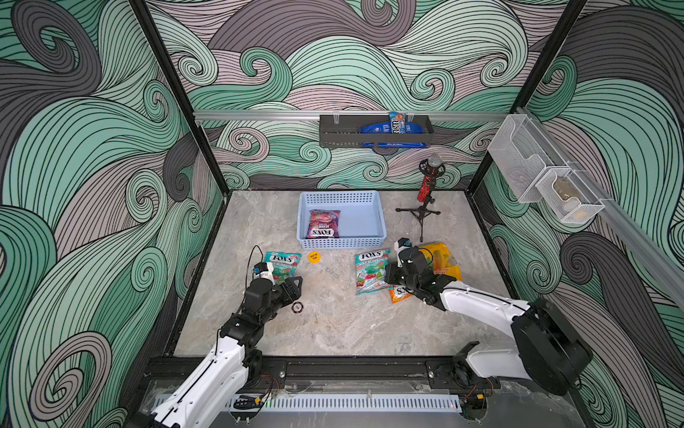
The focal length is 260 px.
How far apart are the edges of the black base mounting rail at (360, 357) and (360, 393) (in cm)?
8.9
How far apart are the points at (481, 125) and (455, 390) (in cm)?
92.0
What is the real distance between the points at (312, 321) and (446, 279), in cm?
45.0
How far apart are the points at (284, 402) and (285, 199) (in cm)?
77.4
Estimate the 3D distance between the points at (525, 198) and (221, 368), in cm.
93.5
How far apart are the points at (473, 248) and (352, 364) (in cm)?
63.9
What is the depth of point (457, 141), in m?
1.08
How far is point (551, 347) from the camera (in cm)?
42.5
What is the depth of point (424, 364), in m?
0.77
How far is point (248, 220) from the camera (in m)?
1.12
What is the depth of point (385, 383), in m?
0.73
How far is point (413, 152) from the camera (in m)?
1.12
